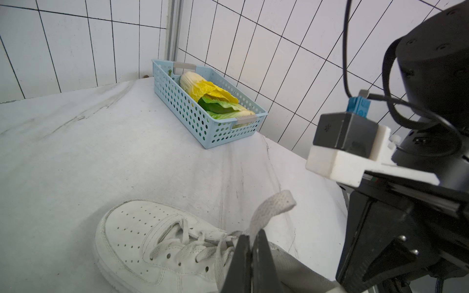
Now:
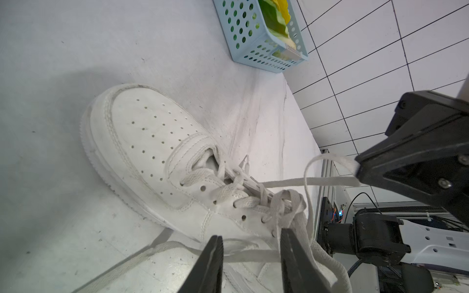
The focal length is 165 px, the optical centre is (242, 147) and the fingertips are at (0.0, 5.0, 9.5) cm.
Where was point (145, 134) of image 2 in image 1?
[126, 232]
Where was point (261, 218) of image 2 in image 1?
[219, 263]
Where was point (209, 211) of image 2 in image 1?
[178, 274]
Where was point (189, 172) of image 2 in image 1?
[155, 246]
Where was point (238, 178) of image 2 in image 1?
[200, 236]
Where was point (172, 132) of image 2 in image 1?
[146, 223]
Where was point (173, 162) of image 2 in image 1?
[145, 244]
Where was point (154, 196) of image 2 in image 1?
[137, 279]
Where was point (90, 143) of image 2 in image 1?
[96, 256]
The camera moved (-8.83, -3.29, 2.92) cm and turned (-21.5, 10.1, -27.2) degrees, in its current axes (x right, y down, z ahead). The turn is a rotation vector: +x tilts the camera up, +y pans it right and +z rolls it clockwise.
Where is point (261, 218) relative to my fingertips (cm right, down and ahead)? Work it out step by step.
In image 1: (219, 263)
Lens distortion: small
Without the rotation = (219, 263) rotated by (21.5, -10.1, 27.2) degrees = (162, 166)
Disparity in x = 162 − 261 = -99 px
Pixels from centre = 162 − 242 = -80 px
Depth = (focal length × move right − pixels from centre × move ahead) / disparity = (165 × (-8.83) − (-80) × 2.92) / (-99) = (-1456.95 − (-233.6)) / (-99) = -1223.35 / (-99) = 12.4 cm
Right of the camera ≈ 1.4 cm
Down from the camera ≈ 5.0 cm
Offset = (right, down, depth) − fingertips = (1.4, 5.0, 12.4) − (0.0, 5.0, 9.5) = (1.4, 0.0, 2.9) cm
Between the fingers? no
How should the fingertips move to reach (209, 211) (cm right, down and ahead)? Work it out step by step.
In image 1: (178, 274)
Lens distortion: small
Without the rotation = (178, 274) rotated by (21.5, -10.1, 27.2) degrees = (120, 160)
Disparity in x = 120 − 209 = -89 px
Pixels from centre = 120 − 242 = -122 px
Depth = (focal length × move right − pixels from centre × move ahead) / disparity = (165 × (-8.83) − (-122) × 2.92) / (-89) = (-1456.95 − (-356.24)) / (-89) = -1100.71 / (-89) = 12.4 cm
Right of the camera ≈ -2.5 cm
Down from the camera ≈ 4.6 cm
Offset = (right, down, depth) − fingertips = (-2.5, 4.6, 12.4) − (0.0, 5.0, 9.5) = (-2.5, -0.4, 2.9) cm
Between the fingers? no
